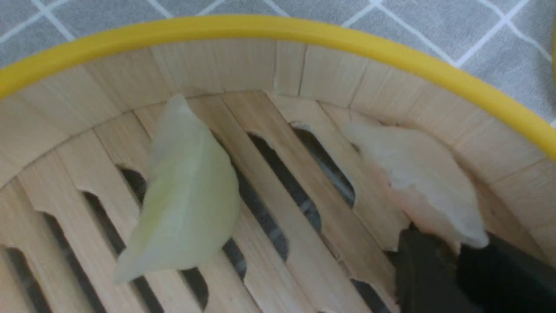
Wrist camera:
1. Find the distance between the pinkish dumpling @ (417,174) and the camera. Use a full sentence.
In camera coordinates, the pinkish dumpling @ (417,174) has a depth of 113 mm.
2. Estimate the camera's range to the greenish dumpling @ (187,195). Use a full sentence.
The estimated depth of the greenish dumpling @ (187,195) from the camera is 102 mm.
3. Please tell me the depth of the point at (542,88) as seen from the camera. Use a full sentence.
The depth of the point at (542,88) is 169 mm.
